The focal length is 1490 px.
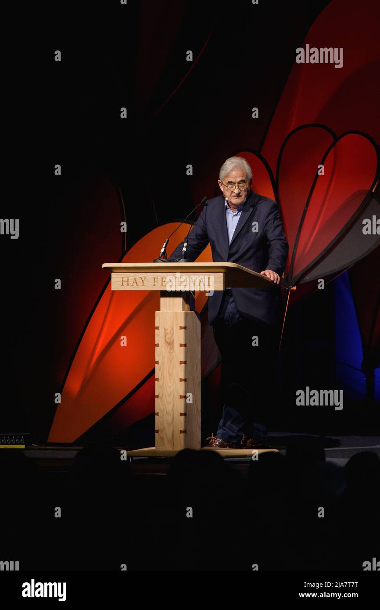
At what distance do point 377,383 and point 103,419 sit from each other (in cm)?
306

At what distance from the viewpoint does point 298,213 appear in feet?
28.2

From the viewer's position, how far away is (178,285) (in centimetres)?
608

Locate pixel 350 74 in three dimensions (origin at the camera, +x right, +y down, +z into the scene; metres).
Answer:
(0.91, -1.31, 8.47)

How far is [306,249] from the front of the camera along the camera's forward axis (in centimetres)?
857

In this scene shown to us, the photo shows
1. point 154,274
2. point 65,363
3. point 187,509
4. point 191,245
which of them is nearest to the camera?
point 187,509

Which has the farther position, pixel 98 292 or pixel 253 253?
pixel 98 292

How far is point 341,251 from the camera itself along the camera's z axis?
8.43 metres

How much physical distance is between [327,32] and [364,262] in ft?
4.79

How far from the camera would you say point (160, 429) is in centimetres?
627

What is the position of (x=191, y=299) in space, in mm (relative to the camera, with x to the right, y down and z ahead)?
(5, -25, 6727)

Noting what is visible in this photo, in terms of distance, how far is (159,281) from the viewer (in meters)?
6.14

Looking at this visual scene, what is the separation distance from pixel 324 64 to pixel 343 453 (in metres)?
2.58

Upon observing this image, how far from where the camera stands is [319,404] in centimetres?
891

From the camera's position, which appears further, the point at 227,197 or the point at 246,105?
the point at 246,105

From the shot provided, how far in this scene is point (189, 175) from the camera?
8820mm

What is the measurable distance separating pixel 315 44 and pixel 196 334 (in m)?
2.61

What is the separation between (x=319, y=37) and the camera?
8.47 m

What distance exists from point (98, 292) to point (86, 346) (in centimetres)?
33

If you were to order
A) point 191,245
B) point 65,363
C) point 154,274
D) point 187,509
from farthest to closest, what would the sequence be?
1. point 65,363
2. point 191,245
3. point 154,274
4. point 187,509

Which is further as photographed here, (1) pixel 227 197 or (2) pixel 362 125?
(2) pixel 362 125

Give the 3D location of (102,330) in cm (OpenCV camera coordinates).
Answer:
(-52, 15, 876)
